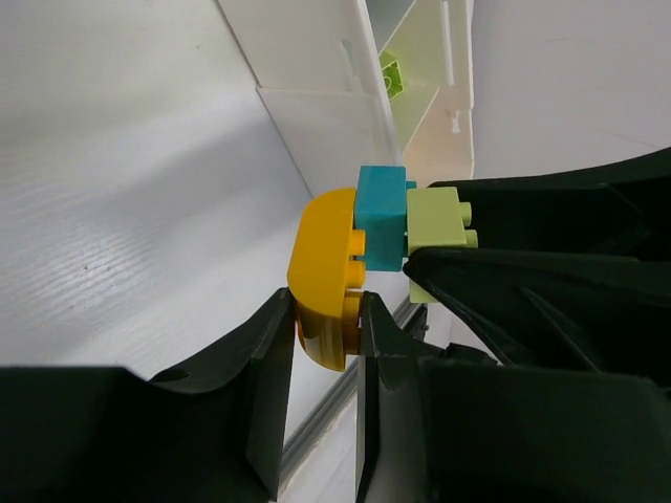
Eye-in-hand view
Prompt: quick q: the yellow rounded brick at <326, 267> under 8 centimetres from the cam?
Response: Nope.

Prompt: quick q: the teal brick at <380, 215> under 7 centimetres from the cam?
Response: Nope.

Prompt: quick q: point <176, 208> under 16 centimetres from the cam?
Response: Nope.

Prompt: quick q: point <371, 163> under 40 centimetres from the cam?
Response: Yep.

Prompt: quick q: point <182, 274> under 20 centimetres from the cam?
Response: Nope.

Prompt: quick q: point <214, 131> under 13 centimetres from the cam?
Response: Nope.

